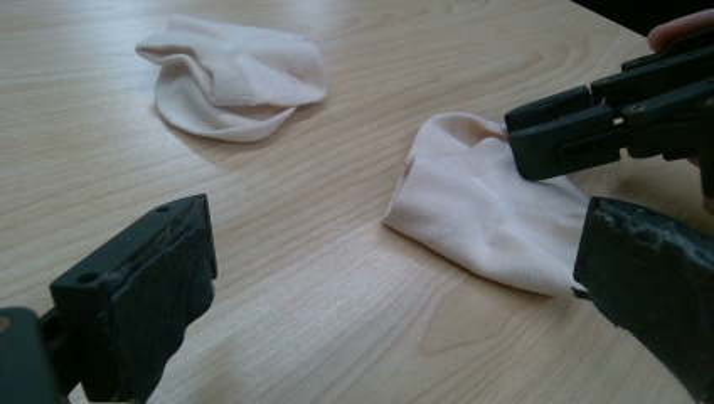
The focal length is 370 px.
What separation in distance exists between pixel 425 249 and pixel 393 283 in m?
0.02

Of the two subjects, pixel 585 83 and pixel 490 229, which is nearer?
pixel 490 229

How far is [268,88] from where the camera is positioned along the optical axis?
0.18 m

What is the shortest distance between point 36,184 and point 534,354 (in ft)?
0.66

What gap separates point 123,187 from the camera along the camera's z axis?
14.8cm

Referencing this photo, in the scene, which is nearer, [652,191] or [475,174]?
[475,174]

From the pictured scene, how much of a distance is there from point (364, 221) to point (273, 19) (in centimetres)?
19.4

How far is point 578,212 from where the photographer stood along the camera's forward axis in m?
0.17

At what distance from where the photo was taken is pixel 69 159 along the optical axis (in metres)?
0.15

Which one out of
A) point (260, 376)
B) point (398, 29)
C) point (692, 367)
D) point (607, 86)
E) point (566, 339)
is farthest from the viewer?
point (398, 29)

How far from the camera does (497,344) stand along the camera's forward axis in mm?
133

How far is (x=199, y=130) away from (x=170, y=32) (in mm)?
66

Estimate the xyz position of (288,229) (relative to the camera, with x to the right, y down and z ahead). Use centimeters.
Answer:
(-2.8, 1.1, 15.0)

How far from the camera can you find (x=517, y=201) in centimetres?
16.4

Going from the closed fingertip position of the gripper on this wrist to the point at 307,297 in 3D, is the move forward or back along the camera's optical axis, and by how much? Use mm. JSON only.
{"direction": "forward", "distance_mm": 18}

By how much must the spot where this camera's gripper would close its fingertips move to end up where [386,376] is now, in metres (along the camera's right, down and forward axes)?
(0.000, 0.049, 0.005)

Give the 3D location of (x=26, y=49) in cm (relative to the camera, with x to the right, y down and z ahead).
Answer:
(-17.6, -8.1, 19.4)

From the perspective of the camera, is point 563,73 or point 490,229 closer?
point 490,229

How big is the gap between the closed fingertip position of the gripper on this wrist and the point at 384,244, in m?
0.04

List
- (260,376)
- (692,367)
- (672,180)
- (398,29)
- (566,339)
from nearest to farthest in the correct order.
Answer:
(692,367), (260,376), (566,339), (672,180), (398,29)

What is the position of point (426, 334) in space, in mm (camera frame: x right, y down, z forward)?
(25, 47, 131)

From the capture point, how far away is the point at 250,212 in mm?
151

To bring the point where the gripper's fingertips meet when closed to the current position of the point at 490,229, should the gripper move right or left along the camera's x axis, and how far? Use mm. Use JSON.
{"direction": "right", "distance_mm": 46}

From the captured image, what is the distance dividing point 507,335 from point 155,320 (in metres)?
0.12

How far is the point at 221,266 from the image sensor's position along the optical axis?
13.3 centimetres

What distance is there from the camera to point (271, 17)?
272mm

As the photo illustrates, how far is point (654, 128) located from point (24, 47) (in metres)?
0.30
